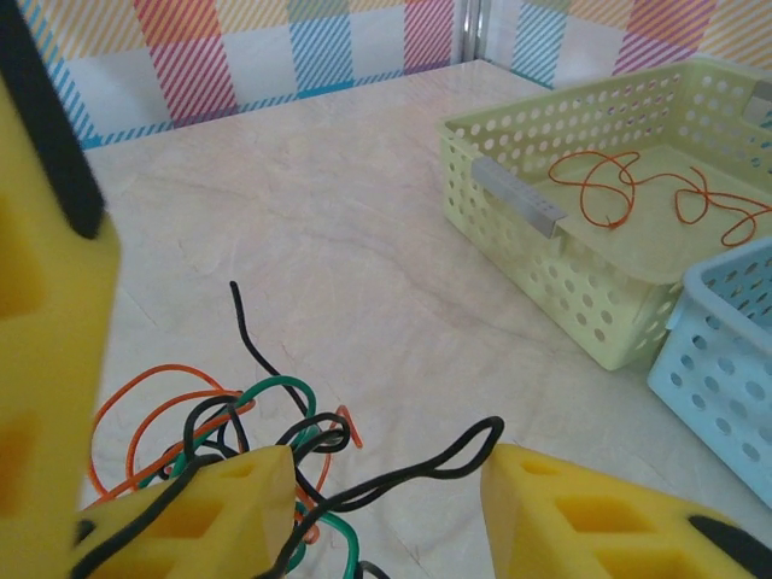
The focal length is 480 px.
<question>Which way does the green basket at <609, 286> need to move, left or right, to be horizontally centred in the photo?</question>
<answer>Left.</answer>
<question>are your jaws left of the light blue basket at <712, 373>?</question>
<answer>Yes.</answer>
<question>Answer up or down. In the frame, which way is the green basket at <609, 286> from the light blue basket at <712, 373>?</question>
<answer>Up.</answer>
